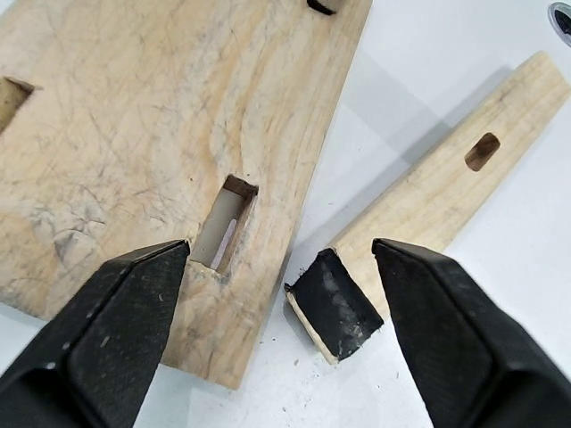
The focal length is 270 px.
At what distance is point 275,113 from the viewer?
12.6cm

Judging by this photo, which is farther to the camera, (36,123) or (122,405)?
(36,123)

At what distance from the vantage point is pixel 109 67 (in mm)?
114

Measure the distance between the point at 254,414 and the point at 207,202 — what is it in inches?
3.46

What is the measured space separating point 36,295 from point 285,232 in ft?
0.29

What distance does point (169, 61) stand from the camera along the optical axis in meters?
0.12

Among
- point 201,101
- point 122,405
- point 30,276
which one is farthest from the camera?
point 201,101

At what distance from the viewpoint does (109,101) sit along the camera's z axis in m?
0.11

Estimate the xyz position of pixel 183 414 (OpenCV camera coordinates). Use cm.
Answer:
(-3.9, 7.1, 10.5)

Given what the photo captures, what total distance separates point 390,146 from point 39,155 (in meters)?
0.16

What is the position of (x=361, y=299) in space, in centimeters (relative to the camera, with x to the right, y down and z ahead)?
(3.1, 2.8, 10.8)

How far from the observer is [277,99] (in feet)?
0.42

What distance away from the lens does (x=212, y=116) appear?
0.390 ft

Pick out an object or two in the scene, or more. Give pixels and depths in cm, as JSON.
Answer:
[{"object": "loose leg", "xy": [446, 179], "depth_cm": 13.2}]

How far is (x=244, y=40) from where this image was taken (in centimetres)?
13.1

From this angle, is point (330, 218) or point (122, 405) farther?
point (330, 218)

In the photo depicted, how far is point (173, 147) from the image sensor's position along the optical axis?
112 mm

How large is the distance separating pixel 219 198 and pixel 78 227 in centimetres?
5.1
